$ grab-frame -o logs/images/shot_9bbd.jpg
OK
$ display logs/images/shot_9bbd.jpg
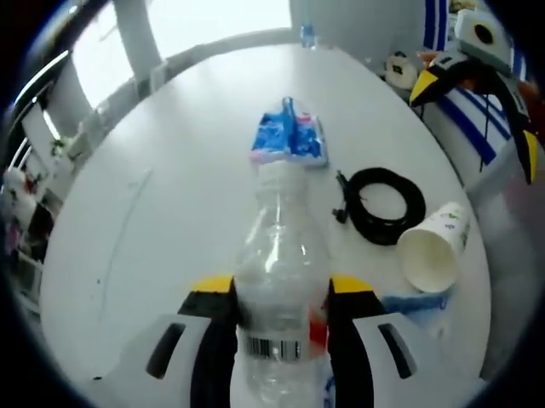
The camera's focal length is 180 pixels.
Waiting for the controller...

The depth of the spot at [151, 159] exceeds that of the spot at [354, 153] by 55mm.
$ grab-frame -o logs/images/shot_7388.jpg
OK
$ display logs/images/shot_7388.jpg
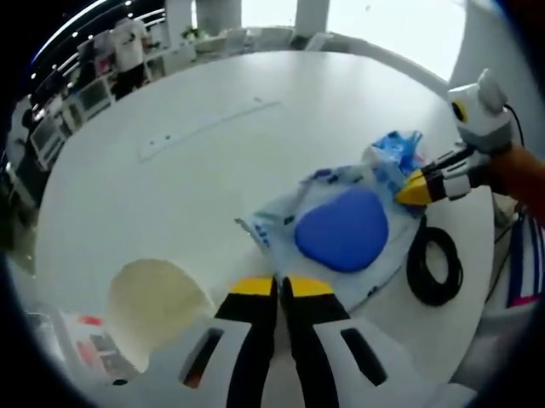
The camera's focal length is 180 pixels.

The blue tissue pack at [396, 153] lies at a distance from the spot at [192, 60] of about 3193mm.
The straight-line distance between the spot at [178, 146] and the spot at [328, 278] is 275mm.
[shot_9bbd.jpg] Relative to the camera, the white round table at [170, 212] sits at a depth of 218mm.
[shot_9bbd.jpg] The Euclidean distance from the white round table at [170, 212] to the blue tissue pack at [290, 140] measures 188mm.
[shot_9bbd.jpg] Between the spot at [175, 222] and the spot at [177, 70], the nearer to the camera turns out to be the spot at [175, 222].
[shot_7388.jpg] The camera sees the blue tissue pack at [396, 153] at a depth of 220mm.
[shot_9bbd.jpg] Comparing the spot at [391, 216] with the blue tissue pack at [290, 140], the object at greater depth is the blue tissue pack at [290, 140].
